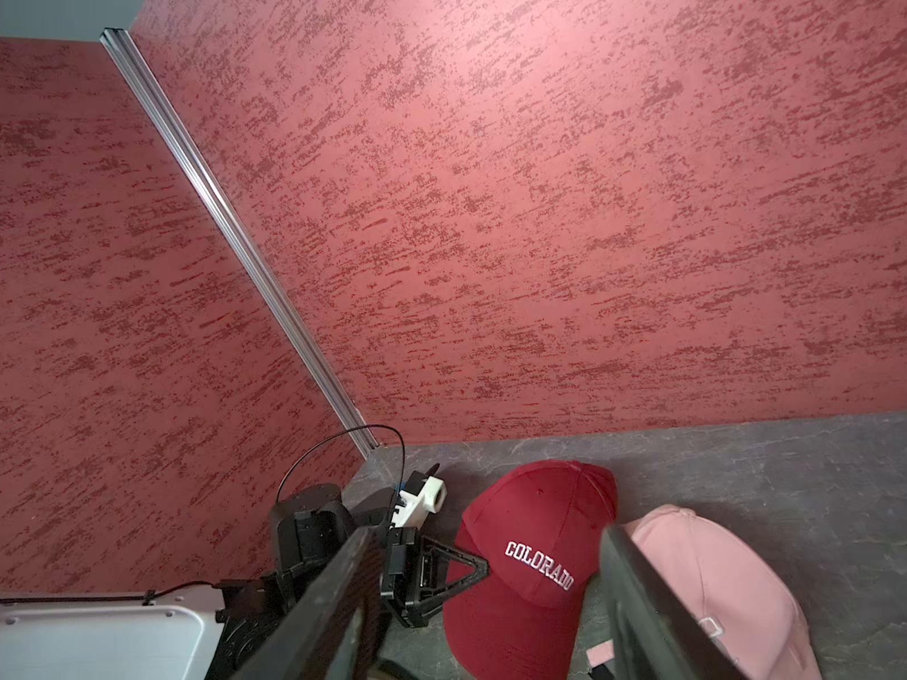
Input: Figure out whether the pink cap at column 727, row 586 lies left or right of the hand.
Output: Right
Input: how far ahead along the gripper direction is the pink cap at column 727, row 586
Output: 16.5 cm
